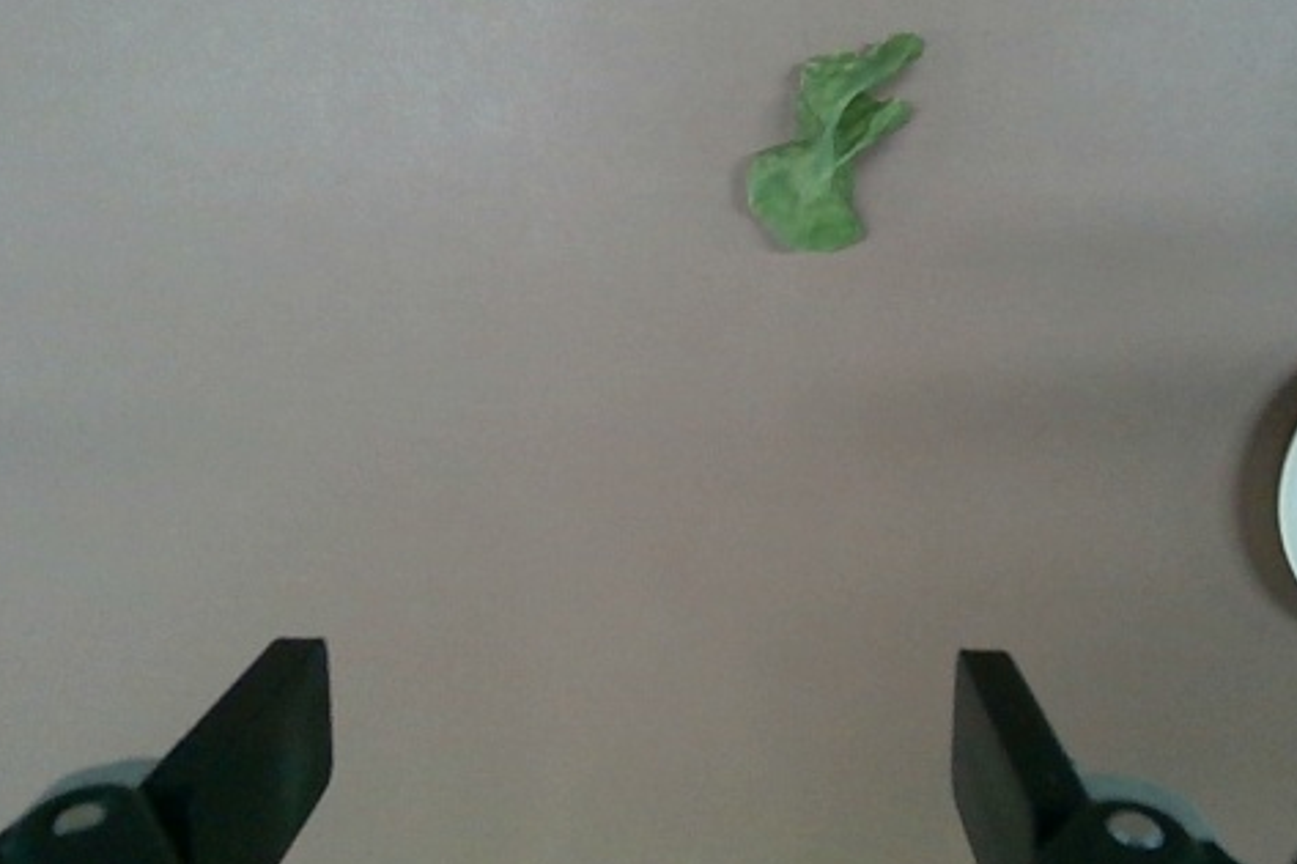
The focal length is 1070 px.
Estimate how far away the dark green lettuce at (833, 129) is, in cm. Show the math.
Physical size ~ 11.9 cm
Edge pixels: (788, 249), (865, 46)
Size in pixels = sqrt((865 - 788)**2 + (249 - 46)**2) = 217 px
Depth = focal length * physical size / size in pixels = 1070 * 11.9 / 217 = 58.7 cm
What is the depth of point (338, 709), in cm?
65.8
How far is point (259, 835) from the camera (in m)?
0.130
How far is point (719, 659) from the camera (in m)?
0.646
